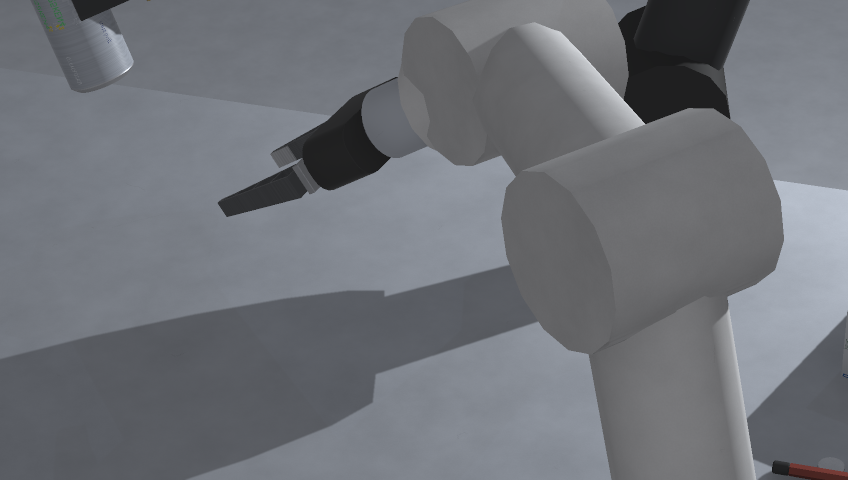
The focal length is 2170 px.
[request] Guess how far the coin near (831,464) is from the lens.
[reply] roughly 5.0 ft
[request] Is pixel (497,433) less than 4 ft out from the lens? (Y/N)
[reply] N
[request] Compute the depth of pixel (95,340) in camera coordinates.
[reply] roughly 5.5 ft
